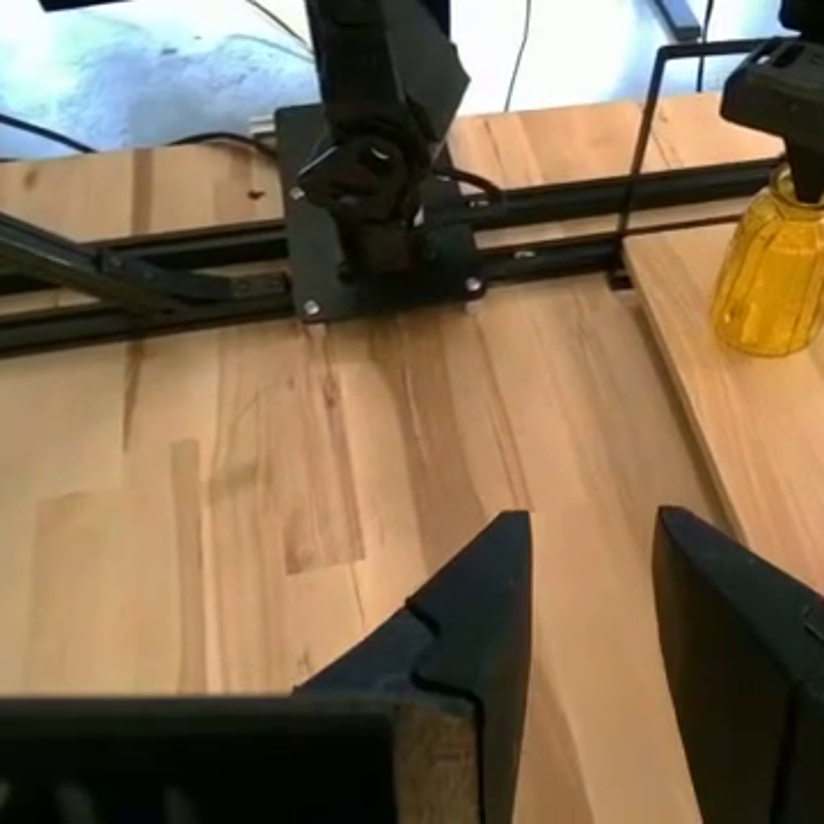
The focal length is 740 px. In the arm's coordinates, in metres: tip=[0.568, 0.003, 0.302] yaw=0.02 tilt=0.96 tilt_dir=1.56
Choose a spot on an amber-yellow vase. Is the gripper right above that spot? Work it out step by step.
Amber-yellow vase: at (777, 271)
Spot straight below the gripper: (521, 802)
Error right in the image: about 0.133 m
Error up in the image: about 0.244 m
Image right, in the arm's axes = (cos(yaw), sin(yaw)) = (cos(0.02), sin(0.02)) = (1.000, 0.020)
Image up, in the arm's axes = (-sin(yaw), cos(yaw)) = (-0.020, 1.000)
Move = error right * image right + error up * image up = 0.133 * (1.000, 0.020) + 0.244 * (-0.020, 1.000) = (0.128, 0.247) m
New position = tip + move = (0.568, 0.003) + (0.128, 0.247) = (0.696, 0.250) m
Distance to move = sqrt(0.128^2 + 0.247^2) = 0.278 m
Lined up (within 0.02 m)? 0.278 >= 0.02, so no
